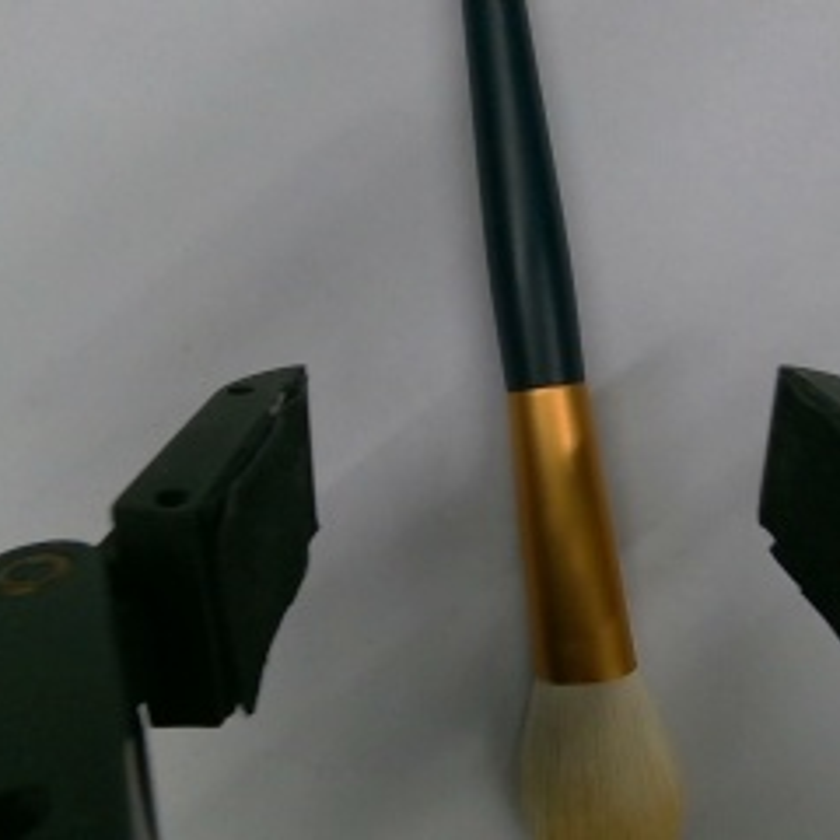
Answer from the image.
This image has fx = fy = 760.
Q1. How far does the gold ferrule extend at its longest? Round it. Write numbers in words.
A1. Five centimetres

